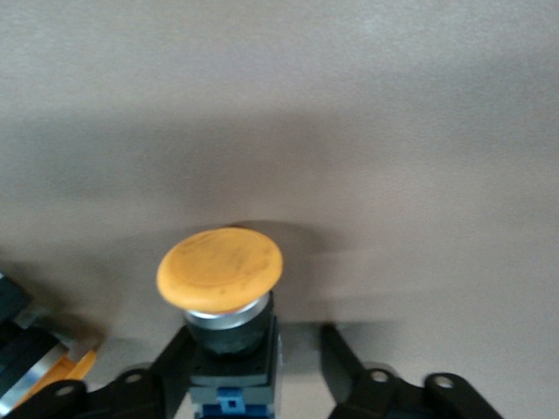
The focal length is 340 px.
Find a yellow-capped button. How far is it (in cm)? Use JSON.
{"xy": [218, 270], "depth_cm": 10.3}
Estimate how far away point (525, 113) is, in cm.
11.1
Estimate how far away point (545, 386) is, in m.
0.156
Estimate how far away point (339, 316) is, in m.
0.144
